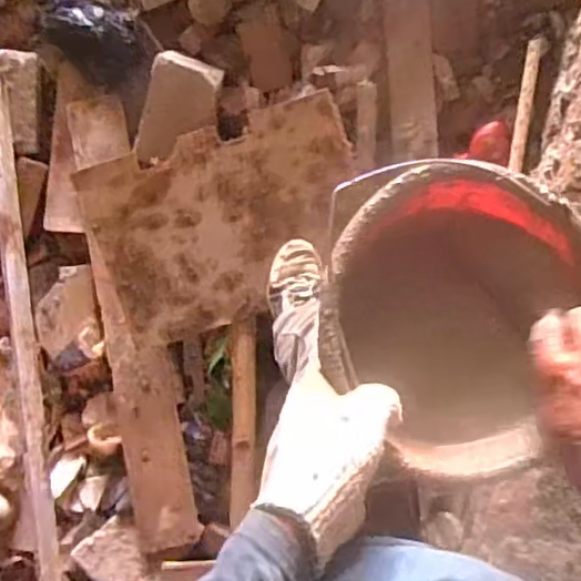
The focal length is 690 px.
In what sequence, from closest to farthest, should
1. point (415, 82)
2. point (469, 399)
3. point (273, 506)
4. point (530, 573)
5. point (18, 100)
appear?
point (273, 506) → point (469, 399) → point (530, 573) → point (415, 82) → point (18, 100)

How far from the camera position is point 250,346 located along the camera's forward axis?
1315 millimetres

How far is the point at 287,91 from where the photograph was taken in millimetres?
1372

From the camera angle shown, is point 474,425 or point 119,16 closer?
point 474,425

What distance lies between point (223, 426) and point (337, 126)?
2.017ft

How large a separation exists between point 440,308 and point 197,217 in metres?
0.711

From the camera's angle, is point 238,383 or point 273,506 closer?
point 273,506

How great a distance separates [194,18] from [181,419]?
2.596 ft

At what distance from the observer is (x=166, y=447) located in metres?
1.337

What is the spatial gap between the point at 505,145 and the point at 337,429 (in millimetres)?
949

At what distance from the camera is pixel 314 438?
46.4 cm

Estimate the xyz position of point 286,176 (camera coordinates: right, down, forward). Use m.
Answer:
(-0.008, -0.209, 1.264)

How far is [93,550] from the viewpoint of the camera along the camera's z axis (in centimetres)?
131.4

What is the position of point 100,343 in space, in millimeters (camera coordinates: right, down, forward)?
(-383, 106, 1379)

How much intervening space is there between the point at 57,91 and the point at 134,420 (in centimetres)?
72.5

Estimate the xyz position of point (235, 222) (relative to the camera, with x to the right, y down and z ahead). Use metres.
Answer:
(-0.102, -0.127, 1.277)

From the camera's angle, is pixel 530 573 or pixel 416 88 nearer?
pixel 530 573

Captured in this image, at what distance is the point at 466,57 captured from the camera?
4.230 ft

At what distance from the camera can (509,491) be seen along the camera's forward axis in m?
1.042

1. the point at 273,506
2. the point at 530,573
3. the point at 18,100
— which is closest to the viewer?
the point at 273,506

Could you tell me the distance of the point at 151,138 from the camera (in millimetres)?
1280

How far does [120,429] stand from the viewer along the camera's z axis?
4.398 feet

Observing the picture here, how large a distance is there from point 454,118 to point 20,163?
875mm
